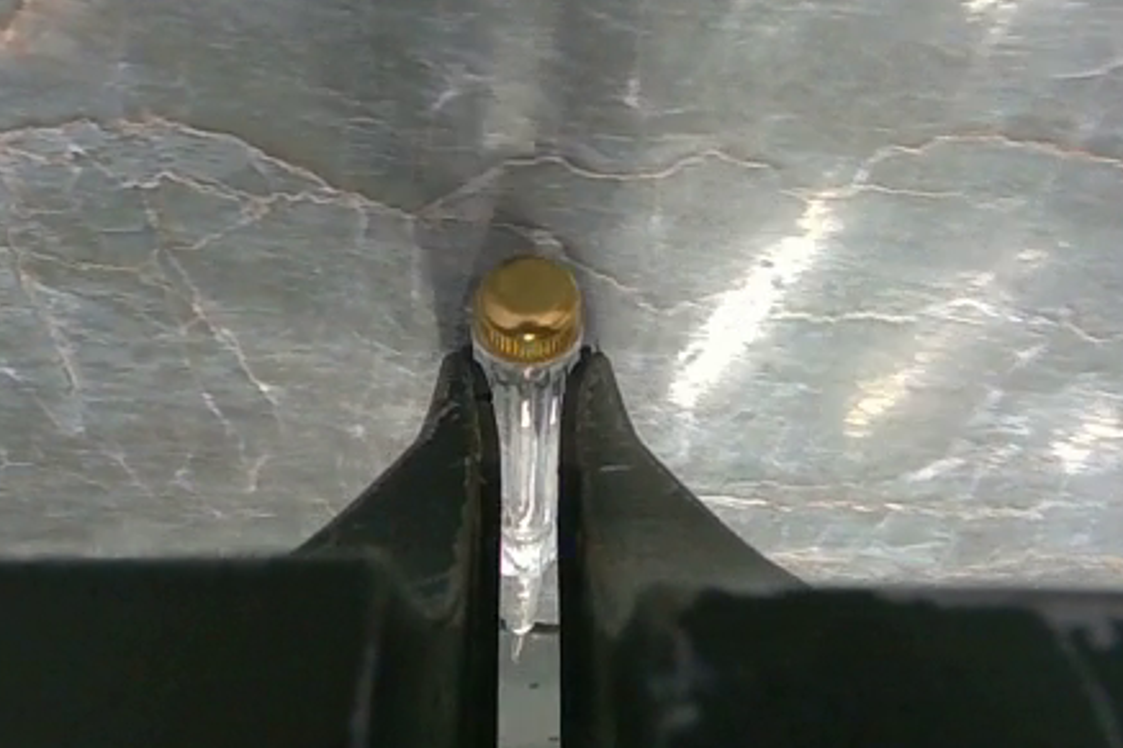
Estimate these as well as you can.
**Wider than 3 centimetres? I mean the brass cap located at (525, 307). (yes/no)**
no

